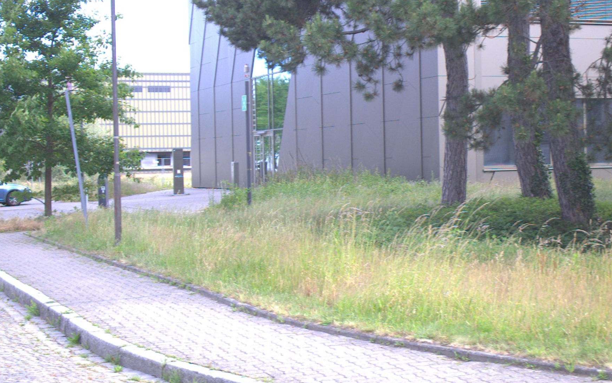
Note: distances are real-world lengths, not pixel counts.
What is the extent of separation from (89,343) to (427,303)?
3165mm

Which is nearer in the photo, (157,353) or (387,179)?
(157,353)

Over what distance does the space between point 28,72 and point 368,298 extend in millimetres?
18787

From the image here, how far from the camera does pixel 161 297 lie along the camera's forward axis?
13151mm

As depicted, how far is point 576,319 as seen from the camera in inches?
365

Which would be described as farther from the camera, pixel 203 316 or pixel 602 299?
pixel 203 316

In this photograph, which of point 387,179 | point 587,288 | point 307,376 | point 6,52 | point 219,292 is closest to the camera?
point 307,376

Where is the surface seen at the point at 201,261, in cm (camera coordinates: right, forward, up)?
(-134, 1532, -89)

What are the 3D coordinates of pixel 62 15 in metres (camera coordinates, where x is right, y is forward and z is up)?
(-6.02, 29.68, 4.32)

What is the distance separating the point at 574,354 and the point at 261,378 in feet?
7.47

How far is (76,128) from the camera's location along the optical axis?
93.1 ft

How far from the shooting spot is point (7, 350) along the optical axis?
34.8 feet

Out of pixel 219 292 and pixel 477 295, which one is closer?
pixel 477 295

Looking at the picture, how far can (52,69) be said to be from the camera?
29.1m

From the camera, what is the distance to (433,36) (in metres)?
18.2

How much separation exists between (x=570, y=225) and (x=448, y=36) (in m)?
6.35

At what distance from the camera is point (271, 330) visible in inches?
422

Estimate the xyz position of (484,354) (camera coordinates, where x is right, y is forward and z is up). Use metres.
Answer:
(1.34, 9.00, -1.20)

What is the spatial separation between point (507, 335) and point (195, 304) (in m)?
4.05

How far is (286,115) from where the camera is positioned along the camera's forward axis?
166 feet

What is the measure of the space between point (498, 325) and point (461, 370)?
905 mm

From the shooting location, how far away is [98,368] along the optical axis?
989 centimetres

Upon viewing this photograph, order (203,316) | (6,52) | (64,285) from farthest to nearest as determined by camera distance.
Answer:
(6,52), (64,285), (203,316)
